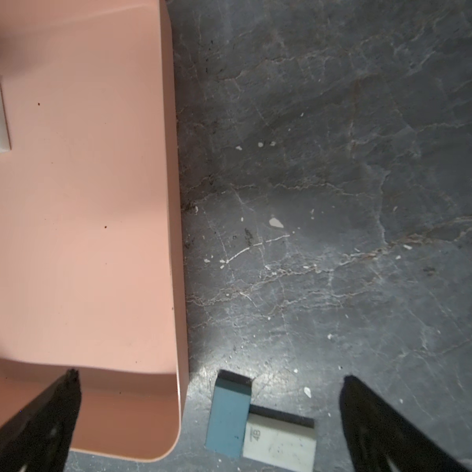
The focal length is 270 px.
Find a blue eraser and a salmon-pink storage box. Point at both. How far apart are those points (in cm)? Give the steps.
Blue eraser: at (230, 404), depth ≈ 17.8 cm
Salmon-pink storage box: at (44, 228), depth ≈ 20.1 cm
Difference in the image plane ≈ 17.8 cm
Depth difference = 20.1 - 17.8 = 2.3 cm
Total distance = √(difference in the image plane² + depth difference²) = √(17.8² + 2.3²) = 17.9 cm
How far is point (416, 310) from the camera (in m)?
0.159
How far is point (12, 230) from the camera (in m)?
0.207
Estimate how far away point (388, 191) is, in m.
0.157
